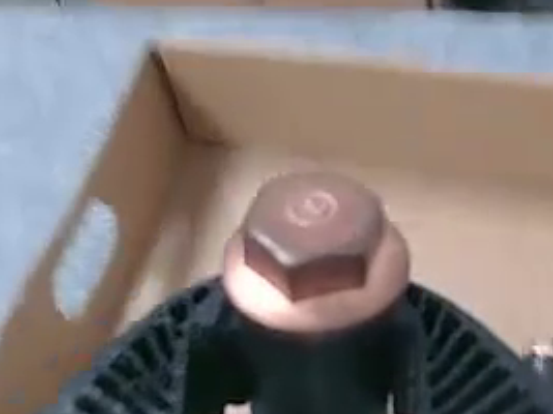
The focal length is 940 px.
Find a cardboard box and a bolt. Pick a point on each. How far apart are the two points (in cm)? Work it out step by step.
Cardboard box: at (493, 170), depth: about 40.1 cm
Bolt: at (313, 224), depth: about 11.3 cm
Gap in the image plane: about 5.8 cm
Depth gap = 40.1 - 11.3 = 28.8 cm
Distance = sqrt(gap in the image plane^2 + depth gap^2) = sqrt(5.8^2 + 28.8^2) = 29.4 cm
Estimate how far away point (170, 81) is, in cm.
40.5
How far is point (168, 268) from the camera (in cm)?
39.1
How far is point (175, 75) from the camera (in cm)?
40.0
